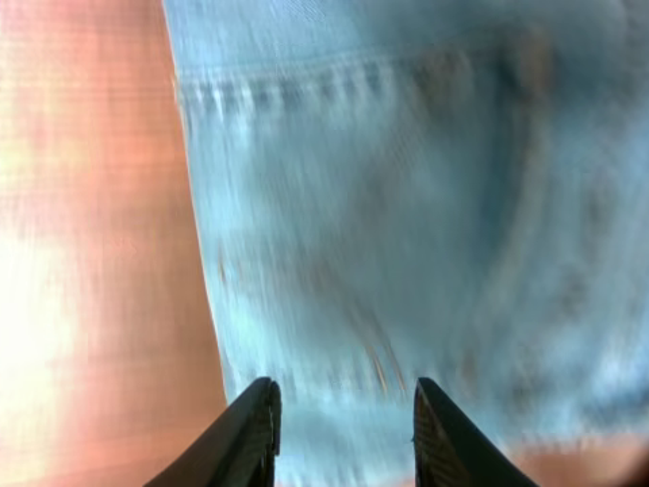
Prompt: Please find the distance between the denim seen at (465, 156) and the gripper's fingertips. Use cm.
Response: 12.7

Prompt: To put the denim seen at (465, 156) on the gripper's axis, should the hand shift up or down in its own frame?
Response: up

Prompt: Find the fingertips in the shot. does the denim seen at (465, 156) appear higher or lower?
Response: higher

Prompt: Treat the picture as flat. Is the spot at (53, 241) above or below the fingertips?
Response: above

